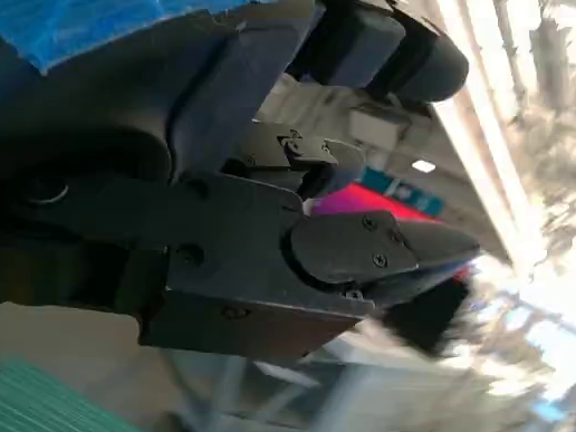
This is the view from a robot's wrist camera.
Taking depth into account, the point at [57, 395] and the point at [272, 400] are 0.9 m apart.
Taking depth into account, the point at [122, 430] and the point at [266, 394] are 0.9 m apart.
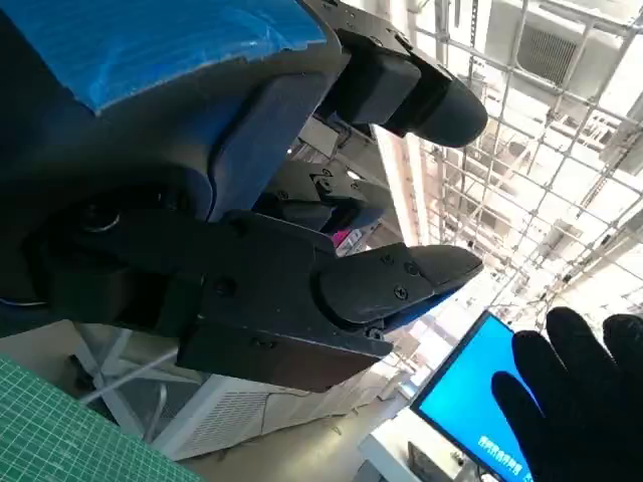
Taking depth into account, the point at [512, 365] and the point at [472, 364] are 0.1 m apart.
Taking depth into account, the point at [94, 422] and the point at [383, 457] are 0.8 m apart.
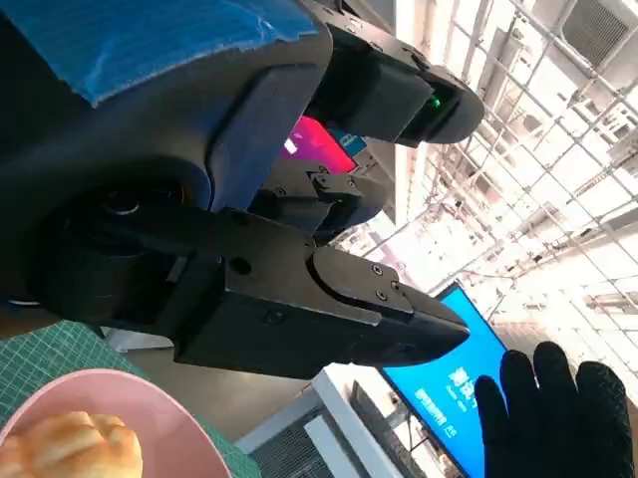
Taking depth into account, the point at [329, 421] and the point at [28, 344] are 0.9 m apart.
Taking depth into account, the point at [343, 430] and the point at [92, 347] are 0.8 m apart.
